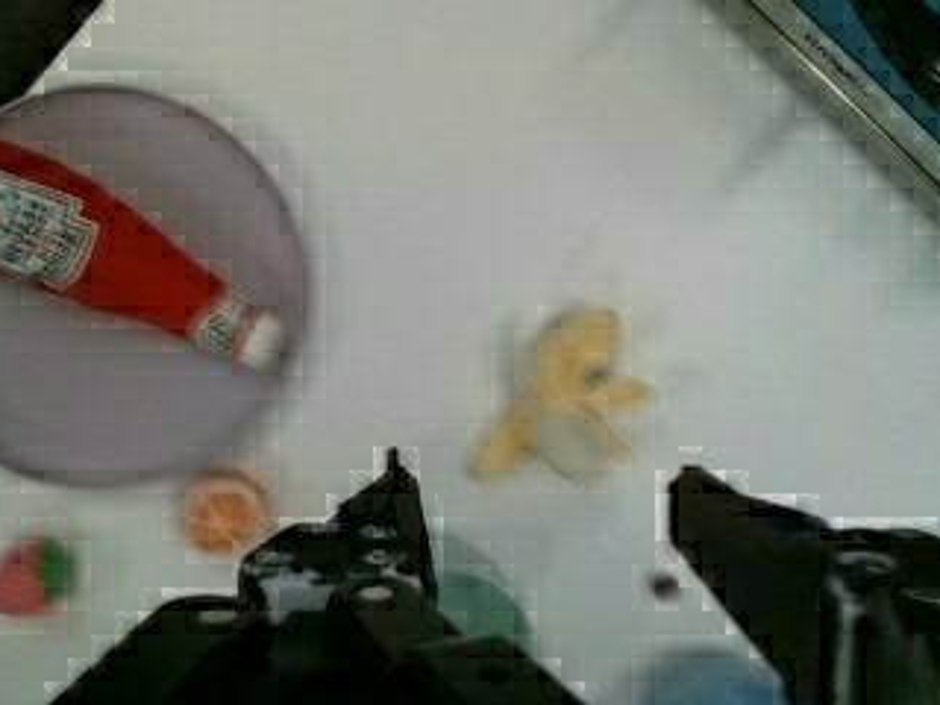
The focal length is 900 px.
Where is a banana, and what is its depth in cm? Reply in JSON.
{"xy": [571, 389], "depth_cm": 57.9}
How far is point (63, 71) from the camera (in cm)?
58.4
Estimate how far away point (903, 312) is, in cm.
57.9
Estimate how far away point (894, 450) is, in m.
0.583
